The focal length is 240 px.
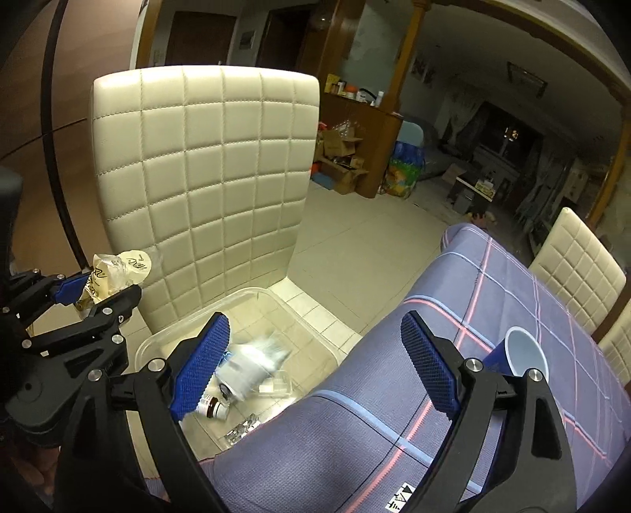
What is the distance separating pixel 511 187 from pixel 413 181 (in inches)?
147.56

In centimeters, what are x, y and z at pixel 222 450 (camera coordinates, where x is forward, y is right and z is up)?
(29.9, -16.2, -34.5)

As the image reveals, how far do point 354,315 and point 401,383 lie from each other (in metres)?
1.038

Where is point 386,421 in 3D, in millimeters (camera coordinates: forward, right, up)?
(151, 56, -132)

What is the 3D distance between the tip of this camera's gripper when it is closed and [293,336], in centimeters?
30.2

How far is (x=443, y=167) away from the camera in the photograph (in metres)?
3.622

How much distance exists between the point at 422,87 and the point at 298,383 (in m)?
4.751

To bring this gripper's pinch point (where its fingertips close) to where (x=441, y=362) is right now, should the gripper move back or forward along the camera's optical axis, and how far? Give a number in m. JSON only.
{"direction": "back", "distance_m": 0.055}

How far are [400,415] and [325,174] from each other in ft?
7.340

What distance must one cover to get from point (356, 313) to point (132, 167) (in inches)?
45.37

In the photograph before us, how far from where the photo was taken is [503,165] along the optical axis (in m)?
3.966

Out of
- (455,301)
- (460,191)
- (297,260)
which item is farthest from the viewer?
(460,191)

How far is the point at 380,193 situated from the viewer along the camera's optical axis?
2.444 m

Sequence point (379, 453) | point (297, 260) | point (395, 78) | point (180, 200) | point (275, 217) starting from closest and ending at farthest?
point (379, 453)
point (180, 200)
point (275, 217)
point (297, 260)
point (395, 78)

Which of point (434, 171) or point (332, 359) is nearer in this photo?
point (332, 359)

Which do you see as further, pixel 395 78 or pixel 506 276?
pixel 395 78

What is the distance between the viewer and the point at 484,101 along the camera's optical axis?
3565mm

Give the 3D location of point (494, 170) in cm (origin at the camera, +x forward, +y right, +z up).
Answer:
(415.0, 405.6, 186.4)

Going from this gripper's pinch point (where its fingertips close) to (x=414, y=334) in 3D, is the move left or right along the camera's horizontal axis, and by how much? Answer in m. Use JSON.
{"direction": "right", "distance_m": 0.044}

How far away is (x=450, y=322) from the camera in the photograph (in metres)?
0.247

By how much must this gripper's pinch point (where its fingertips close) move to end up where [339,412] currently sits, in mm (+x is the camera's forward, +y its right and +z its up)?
(26, 18, -84)

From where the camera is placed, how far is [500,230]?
286.2 cm

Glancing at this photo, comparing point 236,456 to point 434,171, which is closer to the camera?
point 236,456

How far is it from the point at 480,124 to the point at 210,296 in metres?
5.989

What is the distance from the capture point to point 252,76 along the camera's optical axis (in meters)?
0.293

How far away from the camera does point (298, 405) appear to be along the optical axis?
7.21 inches

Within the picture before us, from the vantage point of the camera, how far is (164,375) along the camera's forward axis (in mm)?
64
